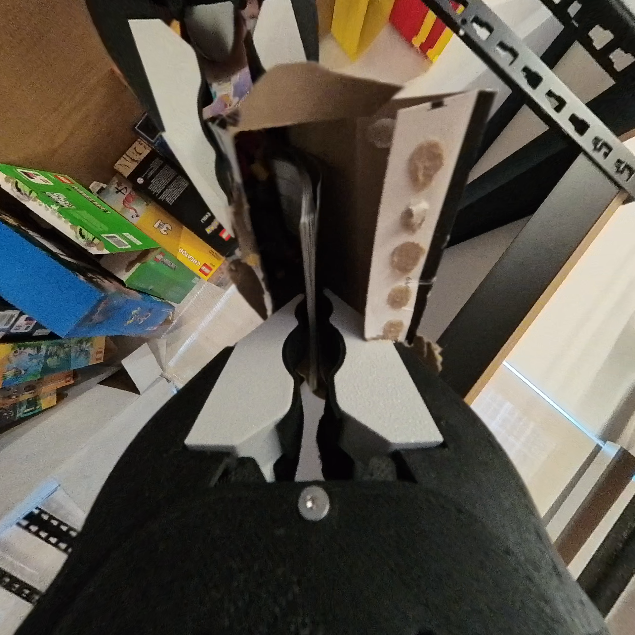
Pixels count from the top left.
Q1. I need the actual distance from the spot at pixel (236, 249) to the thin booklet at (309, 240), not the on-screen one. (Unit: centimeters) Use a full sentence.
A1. Taking depth into account, the spot at pixel (236, 249) and the thin booklet at (309, 240) are 50.2 centimeters apart.

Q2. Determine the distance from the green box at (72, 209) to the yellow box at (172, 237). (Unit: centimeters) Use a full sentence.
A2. A straight line from the green box at (72, 209) to the yellow box at (172, 237) would be 15.9 centimeters long.

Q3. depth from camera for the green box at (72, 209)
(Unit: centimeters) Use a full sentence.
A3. The scene depth at the green box at (72, 209) is 38.4 centimeters.

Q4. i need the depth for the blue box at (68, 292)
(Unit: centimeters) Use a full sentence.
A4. Seen from the camera, the blue box at (68, 292) lies at a depth of 35.1 centimeters.

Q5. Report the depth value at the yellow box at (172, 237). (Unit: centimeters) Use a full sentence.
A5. The yellow box at (172, 237) is at a depth of 53.0 centimeters.

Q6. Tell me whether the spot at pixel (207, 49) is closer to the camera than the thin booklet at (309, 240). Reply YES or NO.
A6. NO.

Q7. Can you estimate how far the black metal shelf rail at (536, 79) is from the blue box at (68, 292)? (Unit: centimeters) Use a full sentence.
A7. The distance of the blue box at (68, 292) from the black metal shelf rail at (536, 79) is about 56.5 centimeters.

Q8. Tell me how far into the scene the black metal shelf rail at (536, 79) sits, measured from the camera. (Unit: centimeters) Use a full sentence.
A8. The distance between the camera and the black metal shelf rail at (536, 79) comes out to 23.8 centimeters.

